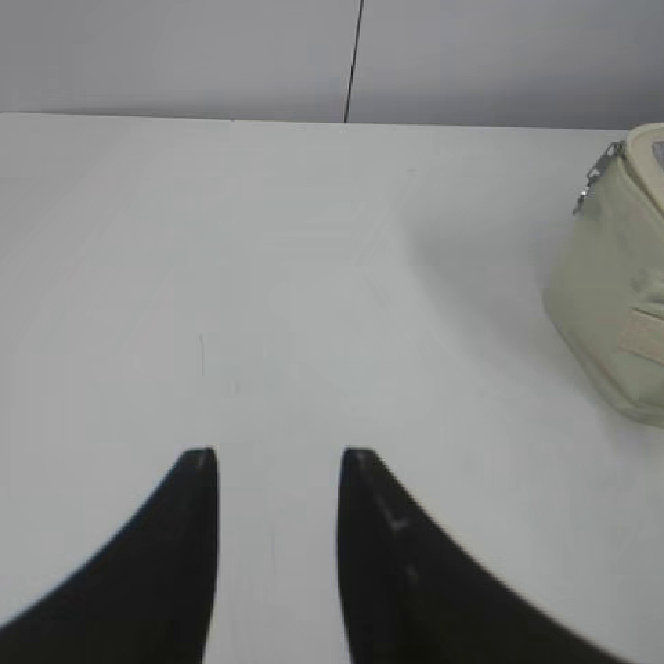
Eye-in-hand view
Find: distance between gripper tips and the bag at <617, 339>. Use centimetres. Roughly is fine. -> 37 cm.
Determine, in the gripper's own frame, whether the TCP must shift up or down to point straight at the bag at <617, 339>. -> Down.
